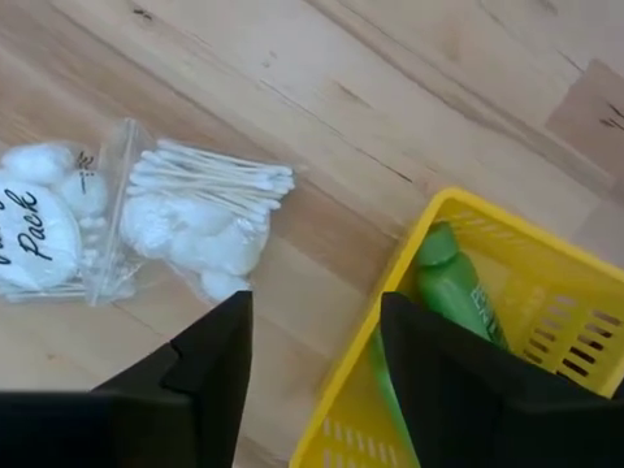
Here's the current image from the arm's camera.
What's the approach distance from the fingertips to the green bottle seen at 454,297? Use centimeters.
9 centimeters.
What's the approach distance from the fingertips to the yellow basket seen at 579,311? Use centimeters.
9 centimeters.
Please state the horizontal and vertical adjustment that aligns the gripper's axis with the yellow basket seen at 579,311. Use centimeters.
15 centimeters to the right / 6 centimeters down.
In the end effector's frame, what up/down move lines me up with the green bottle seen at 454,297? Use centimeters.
4 centimeters down.
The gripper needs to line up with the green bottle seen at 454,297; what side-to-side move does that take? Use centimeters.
8 centimeters to the right.
